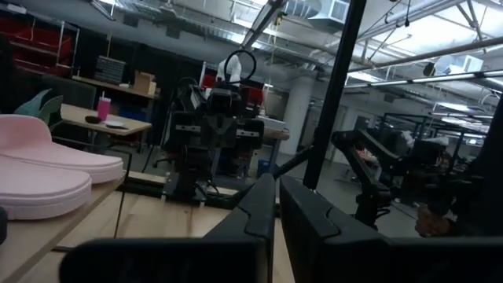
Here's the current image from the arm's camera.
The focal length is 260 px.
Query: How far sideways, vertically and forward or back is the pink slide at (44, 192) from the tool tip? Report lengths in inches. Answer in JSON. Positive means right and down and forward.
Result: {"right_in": -8.0, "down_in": 2.6, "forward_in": 4.1}
